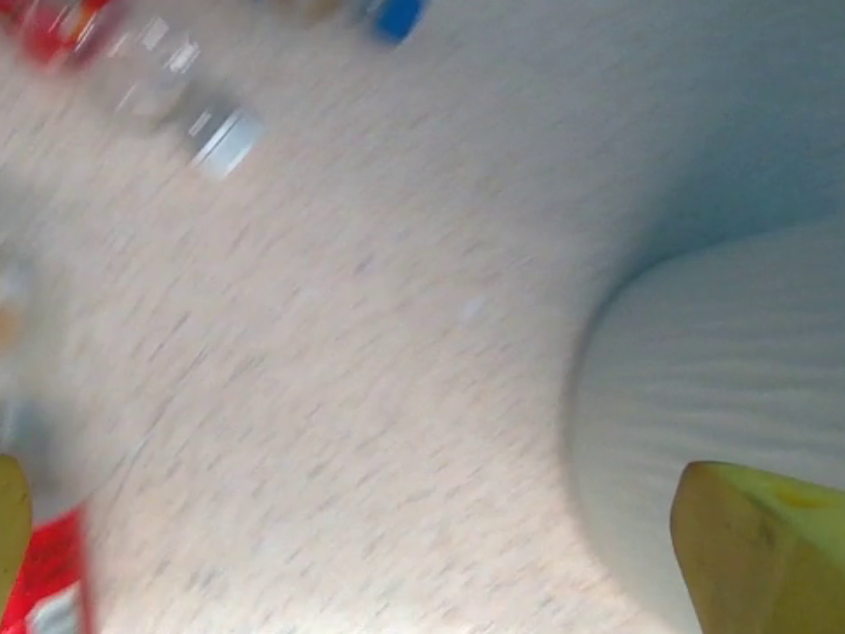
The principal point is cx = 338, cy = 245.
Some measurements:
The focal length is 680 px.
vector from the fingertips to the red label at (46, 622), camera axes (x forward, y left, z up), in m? 0.142, 0.103, -0.098
